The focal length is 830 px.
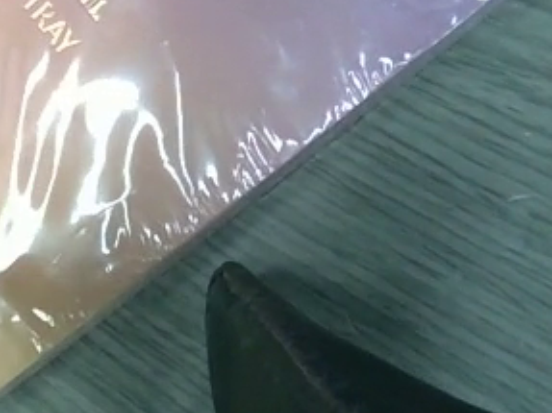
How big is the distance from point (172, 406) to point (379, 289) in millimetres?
45

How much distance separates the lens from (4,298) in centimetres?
16.2

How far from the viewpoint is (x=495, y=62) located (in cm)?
15.3

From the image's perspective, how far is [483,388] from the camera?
152 mm

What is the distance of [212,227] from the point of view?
0.159m

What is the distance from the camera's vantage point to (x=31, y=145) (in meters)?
0.160

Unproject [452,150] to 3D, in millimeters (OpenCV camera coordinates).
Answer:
(29, -10, 154)

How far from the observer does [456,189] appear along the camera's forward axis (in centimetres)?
15.3

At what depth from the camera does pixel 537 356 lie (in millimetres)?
151

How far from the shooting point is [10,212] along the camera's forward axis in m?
0.161

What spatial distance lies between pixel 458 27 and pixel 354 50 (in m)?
0.017

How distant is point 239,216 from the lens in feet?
0.525

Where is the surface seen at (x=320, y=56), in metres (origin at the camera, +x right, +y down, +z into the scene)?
(0.007, -0.027, 0.152)

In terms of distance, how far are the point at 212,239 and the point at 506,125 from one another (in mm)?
55

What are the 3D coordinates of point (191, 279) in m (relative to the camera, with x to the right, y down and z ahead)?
(-0.017, 0.014, 0.161)

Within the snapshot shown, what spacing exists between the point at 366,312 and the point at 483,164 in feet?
0.106

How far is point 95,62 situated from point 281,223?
47 millimetres

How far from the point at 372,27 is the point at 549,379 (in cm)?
6.5
